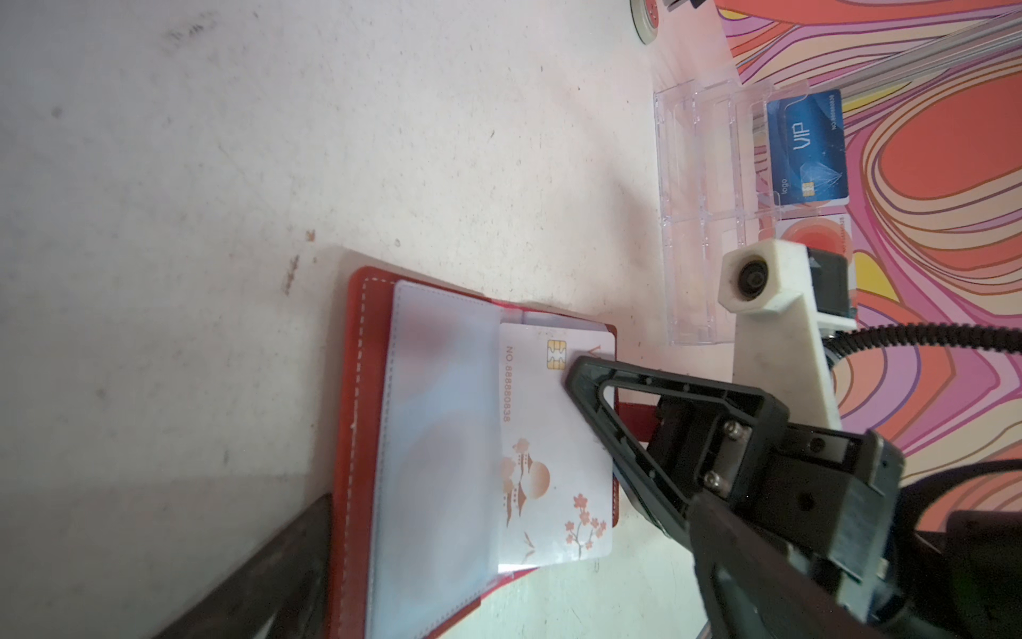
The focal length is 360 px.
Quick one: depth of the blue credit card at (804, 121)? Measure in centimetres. Looks like 29.3 centimetres.
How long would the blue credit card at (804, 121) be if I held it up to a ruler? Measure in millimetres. 82 millimetres, roughly.
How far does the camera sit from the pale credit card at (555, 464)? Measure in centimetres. 14.4 centimetres from the camera.
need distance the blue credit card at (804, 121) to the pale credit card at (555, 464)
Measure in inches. About 13.3 inches apart.
